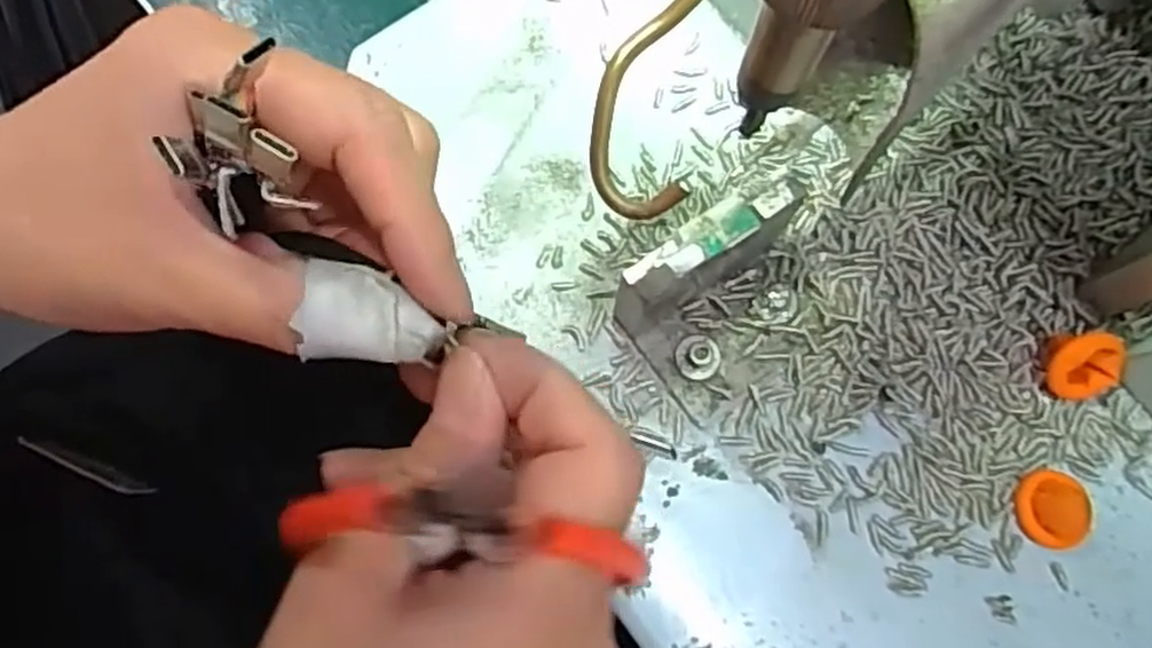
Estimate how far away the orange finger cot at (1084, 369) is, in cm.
22.6
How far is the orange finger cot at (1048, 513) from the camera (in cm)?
21.8
